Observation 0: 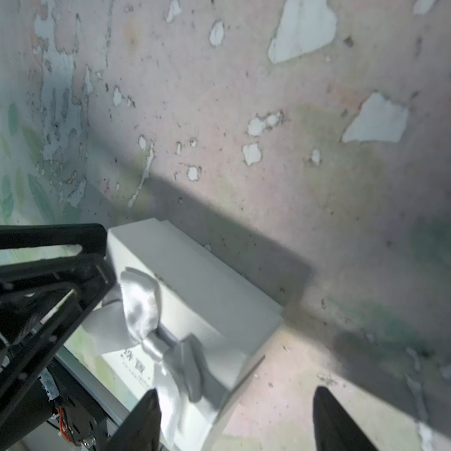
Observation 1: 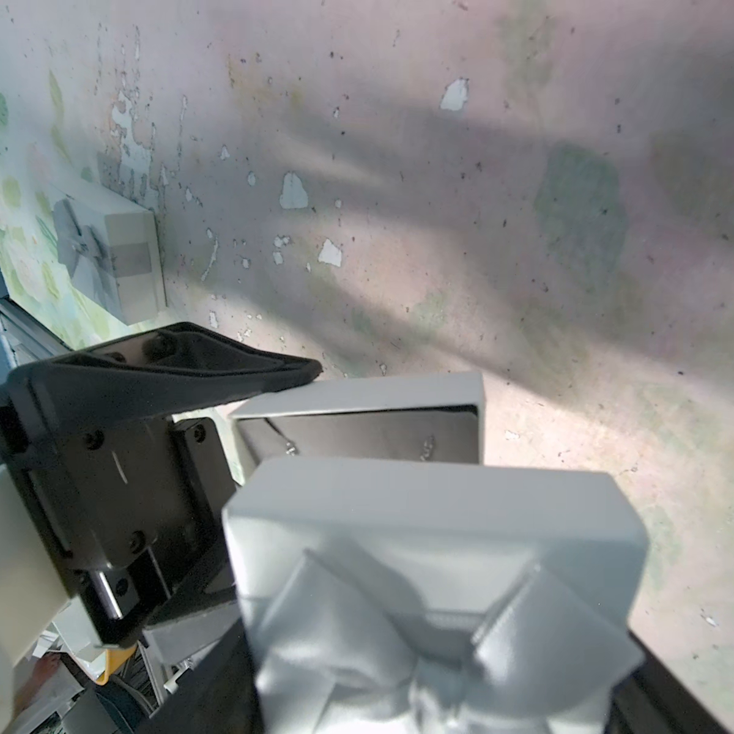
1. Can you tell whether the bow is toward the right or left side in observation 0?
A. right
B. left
B.
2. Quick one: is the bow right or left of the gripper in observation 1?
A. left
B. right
B.
